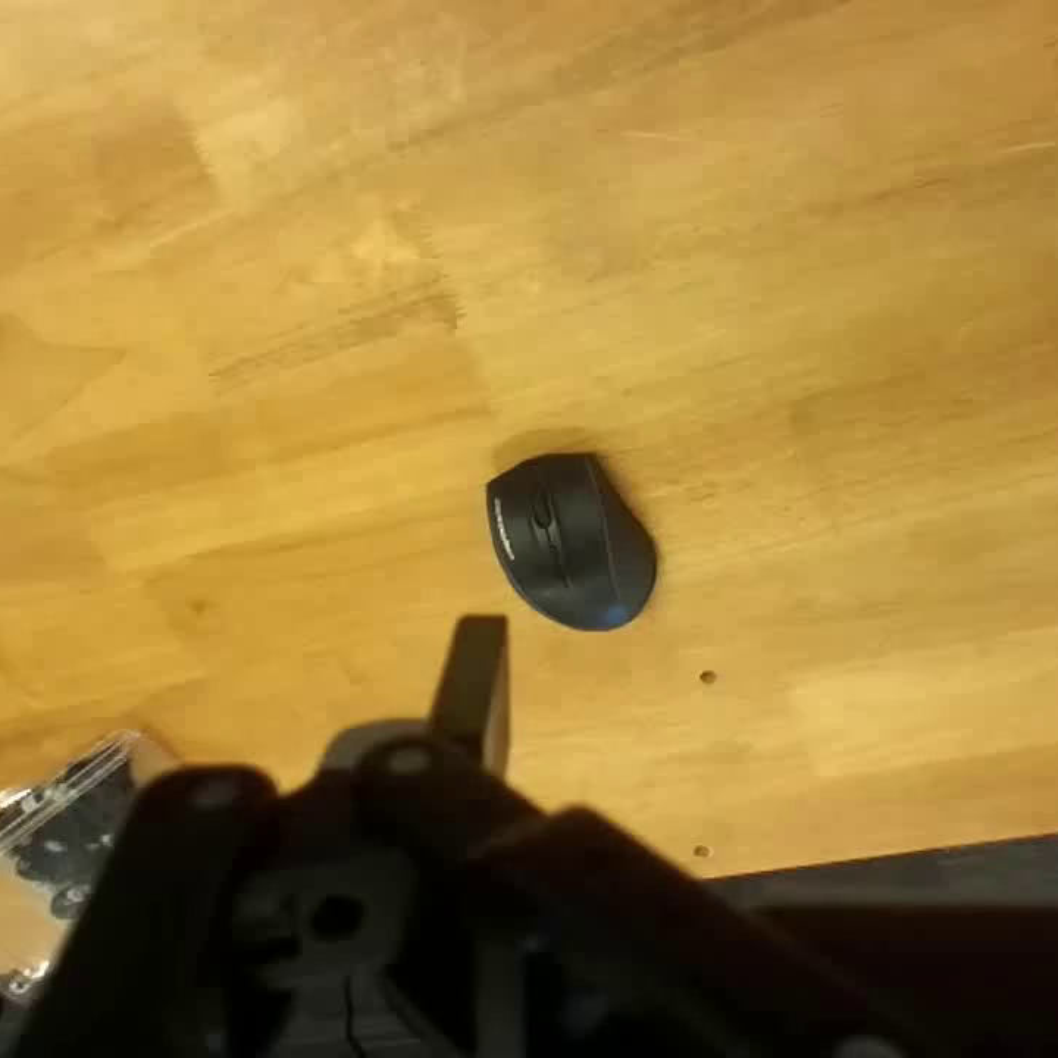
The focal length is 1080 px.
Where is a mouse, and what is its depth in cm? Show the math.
Position in the image: (575, 548)
Opposite edges: (517, 466), (624, 624)
Size in the image = sqrt((624 - 517)**2 + (624 - 466)**2) = 191 px
Real size ~ 9.8 cm
Depth = focal length * real size / size in the image = 1080 * 9.8 / 191 = 55.4 cm
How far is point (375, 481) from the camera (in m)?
0.542
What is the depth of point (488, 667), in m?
0.138
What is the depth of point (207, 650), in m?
0.617
